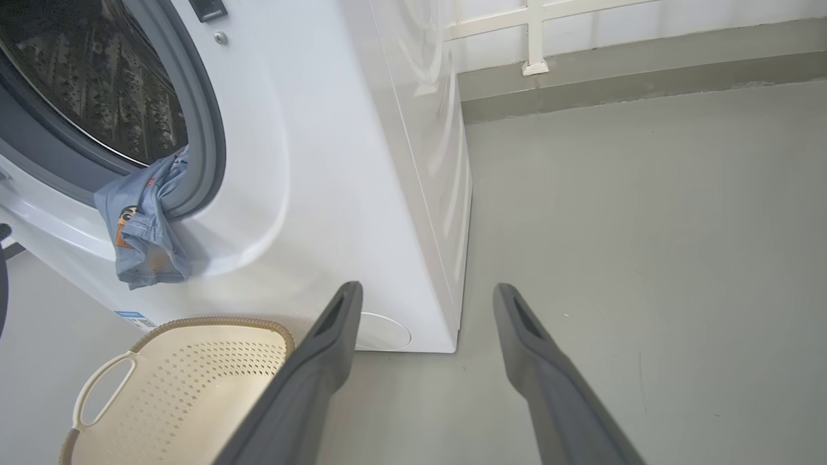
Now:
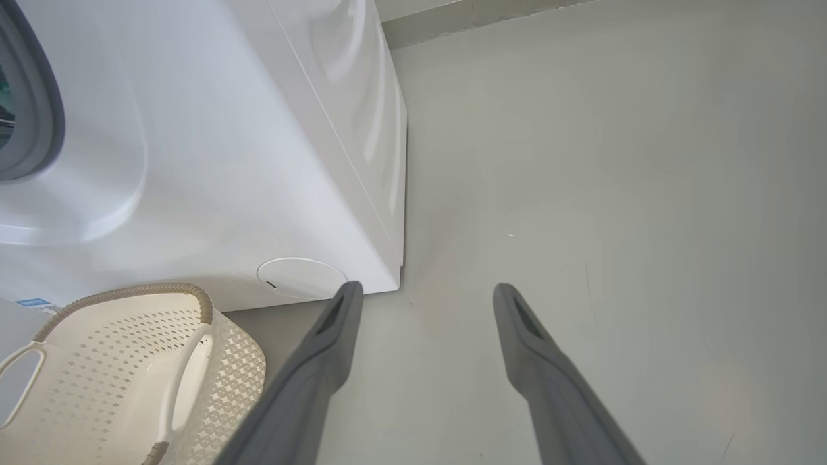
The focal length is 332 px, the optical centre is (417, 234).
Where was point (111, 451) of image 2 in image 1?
[169, 464]
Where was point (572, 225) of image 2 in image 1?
[628, 314]
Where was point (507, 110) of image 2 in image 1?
[568, 194]
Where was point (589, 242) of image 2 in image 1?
[645, 334]
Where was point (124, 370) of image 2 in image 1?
[193, 388]
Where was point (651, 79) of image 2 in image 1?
[711, 180]
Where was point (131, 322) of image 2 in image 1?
[212, 346]
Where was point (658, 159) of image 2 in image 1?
[717, 260]
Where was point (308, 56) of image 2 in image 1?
[421, 157]
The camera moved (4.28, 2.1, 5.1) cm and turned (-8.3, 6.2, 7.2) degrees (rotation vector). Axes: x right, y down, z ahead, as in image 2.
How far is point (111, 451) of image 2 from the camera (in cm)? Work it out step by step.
Match in image 1: (169, 464)
Lens distortion: too large to triangulate
Depth ~ 41.9 cm
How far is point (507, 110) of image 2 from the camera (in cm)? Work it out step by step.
Match in image 1: (568, 194)
Lens distortion: small
With the camera's turn undone = (568, 194) rotated by (8.3, -6.2, -7.2) degrees = (522, 130)
Disparity in y = 130 - 110 = 20 px
Pixels from centre = 130 - 234 = -104 px
Depth = (focal length * move down - pixels from centre * move ahead) / disparity = (332 * 2.1 - (-104) * 5.1) / 20 = (697.2 - (-530.4)) / 20 = 1227.6 / 20 = 61.4 cm
